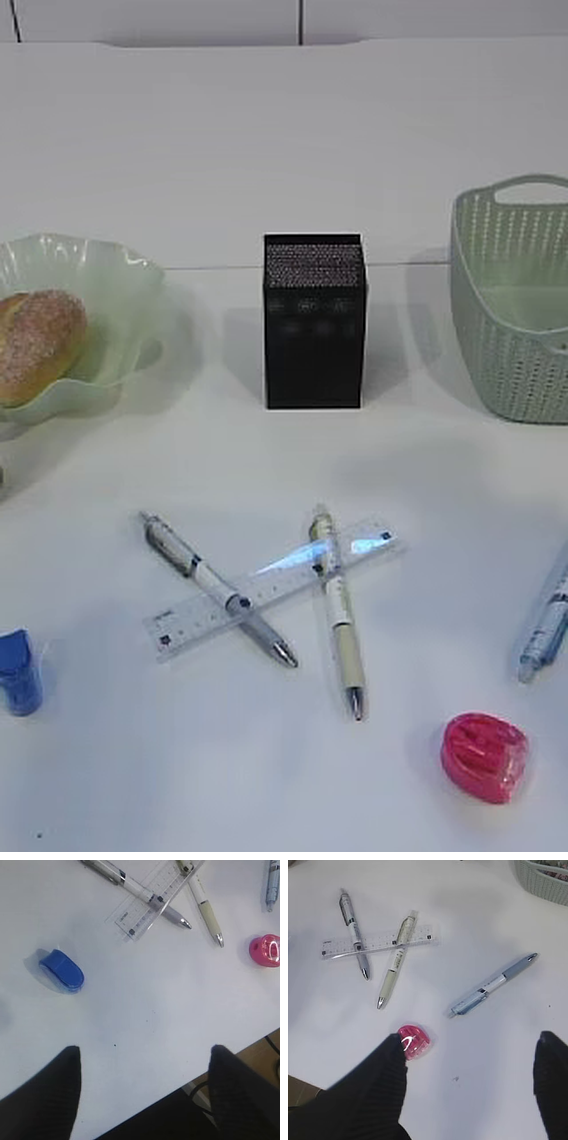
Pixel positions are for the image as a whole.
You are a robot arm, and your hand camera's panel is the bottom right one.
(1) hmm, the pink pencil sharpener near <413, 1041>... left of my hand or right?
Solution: Left.
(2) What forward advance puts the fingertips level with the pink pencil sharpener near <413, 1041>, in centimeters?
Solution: Around 23.0 centimeters.
